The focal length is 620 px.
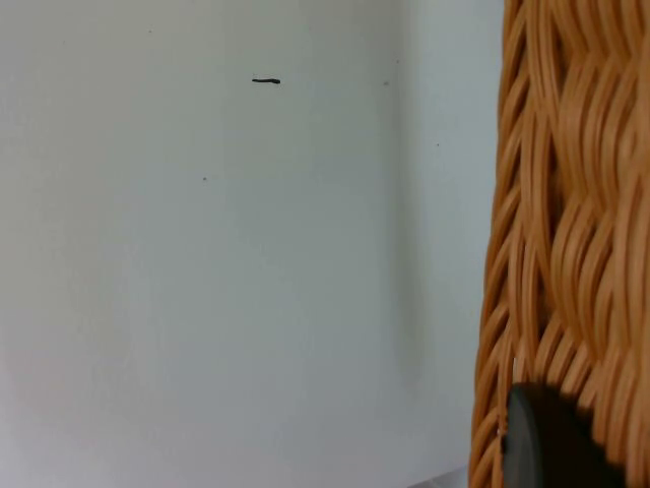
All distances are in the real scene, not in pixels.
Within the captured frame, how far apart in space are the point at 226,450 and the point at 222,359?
0.05 metres

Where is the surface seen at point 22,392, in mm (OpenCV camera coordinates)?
(-136, 61, 280)

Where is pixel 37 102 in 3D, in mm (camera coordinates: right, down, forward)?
(-125, -65, 269)

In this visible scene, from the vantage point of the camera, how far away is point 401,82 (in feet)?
1.13

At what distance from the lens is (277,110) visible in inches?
12.40

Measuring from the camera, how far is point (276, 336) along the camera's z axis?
1.080ft

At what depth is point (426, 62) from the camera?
0.35 metres

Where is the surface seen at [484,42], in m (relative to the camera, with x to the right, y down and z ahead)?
(0.091, -0.123, 0.364)

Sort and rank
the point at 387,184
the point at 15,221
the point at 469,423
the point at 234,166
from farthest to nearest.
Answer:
the point at 469,423
the point at 387,184
the point at 234,166
the point at 15,221

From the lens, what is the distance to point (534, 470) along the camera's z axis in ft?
0.31

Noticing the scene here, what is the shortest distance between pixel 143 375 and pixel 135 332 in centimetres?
2.2

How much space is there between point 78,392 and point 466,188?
0.24 metres

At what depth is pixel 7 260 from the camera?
0.27 m

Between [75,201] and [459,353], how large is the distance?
0.23 m

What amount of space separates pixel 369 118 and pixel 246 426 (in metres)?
0.18

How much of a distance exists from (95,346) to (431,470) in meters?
0.21

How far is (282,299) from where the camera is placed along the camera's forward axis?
0.33m

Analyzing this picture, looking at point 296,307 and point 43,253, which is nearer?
point 43,253

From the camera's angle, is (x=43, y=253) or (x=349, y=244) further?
(x=349, y=244)

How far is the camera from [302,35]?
31.6 centimetres

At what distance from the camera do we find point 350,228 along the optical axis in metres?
0.34

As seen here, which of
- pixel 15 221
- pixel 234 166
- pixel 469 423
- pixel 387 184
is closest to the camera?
pixel 15 221
